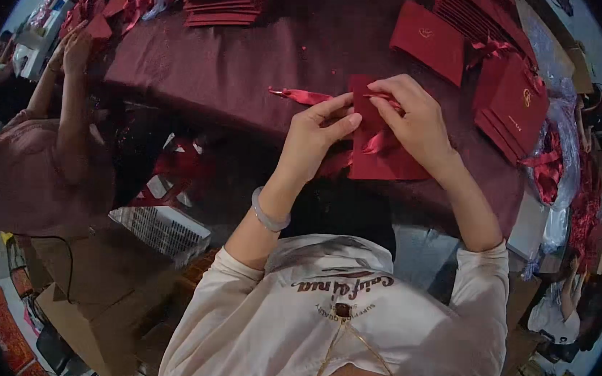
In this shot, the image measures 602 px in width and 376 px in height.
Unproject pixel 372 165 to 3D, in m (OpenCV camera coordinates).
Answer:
(0.097, -0.030, 0.289)

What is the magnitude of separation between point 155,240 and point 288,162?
4.286 ft

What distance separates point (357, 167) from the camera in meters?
0.287

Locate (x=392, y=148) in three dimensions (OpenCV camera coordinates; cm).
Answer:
(12.6, -5.4, 28.2)

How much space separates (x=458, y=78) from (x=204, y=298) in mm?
514

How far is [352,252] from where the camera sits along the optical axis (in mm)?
440

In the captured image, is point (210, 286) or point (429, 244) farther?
point (429, 244)

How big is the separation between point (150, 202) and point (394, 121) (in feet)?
3.777

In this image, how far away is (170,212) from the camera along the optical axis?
1.095 meters

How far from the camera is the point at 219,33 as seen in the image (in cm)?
30.0

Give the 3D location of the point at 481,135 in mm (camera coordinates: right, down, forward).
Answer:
(317, -93, 285)

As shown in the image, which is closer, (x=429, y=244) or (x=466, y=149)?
(x=466, y=149)

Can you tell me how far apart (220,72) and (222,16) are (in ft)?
0.407

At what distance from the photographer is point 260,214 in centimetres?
28.4

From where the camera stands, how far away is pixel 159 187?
1.139 metres

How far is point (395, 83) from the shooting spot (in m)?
0.219

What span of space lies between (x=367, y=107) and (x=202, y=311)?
325mm

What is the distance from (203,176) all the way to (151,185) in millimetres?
361

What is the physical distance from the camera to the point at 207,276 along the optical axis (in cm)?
29.3

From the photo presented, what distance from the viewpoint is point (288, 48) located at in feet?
0.976
